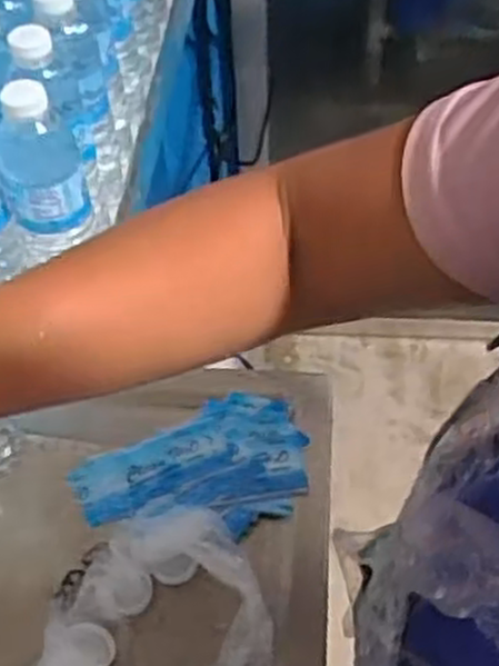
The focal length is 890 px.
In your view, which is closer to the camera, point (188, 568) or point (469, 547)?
point (469, 547)

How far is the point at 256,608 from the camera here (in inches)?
21.33

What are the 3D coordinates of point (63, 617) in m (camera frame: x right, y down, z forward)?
(-0.115, 0.176, 0.536)

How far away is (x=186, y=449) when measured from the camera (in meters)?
0.627

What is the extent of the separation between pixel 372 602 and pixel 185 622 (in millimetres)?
169

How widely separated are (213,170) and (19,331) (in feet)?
4.300

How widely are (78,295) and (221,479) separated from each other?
0.865 feet

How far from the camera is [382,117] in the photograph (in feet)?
8.948

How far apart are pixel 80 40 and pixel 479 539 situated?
632 mm

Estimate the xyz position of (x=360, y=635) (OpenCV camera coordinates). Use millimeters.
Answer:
(59, 160, 459)

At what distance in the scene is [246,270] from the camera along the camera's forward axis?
0.408m

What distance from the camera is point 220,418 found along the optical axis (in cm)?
63.9

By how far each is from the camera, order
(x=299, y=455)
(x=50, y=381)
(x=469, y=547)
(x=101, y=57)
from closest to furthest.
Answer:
(x=469, y=547) → (x=50, y=381) → (x=299, y=455) → (x=101, y=57)

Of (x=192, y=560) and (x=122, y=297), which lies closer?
(x=122, y=297)

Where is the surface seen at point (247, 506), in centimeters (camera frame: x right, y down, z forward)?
(-0.2, 11.8, 59.7)

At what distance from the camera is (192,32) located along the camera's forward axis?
1394 millimetres

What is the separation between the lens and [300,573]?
0.578 m

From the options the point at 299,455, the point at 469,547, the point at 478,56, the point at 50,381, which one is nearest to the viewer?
the point at 469,547

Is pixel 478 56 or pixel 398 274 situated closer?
pixel 398 274

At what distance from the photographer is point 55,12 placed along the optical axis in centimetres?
71.1

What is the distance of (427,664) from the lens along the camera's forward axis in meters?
0.366

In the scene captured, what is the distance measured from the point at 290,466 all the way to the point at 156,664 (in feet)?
0.527

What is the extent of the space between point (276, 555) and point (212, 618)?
0.059 metres
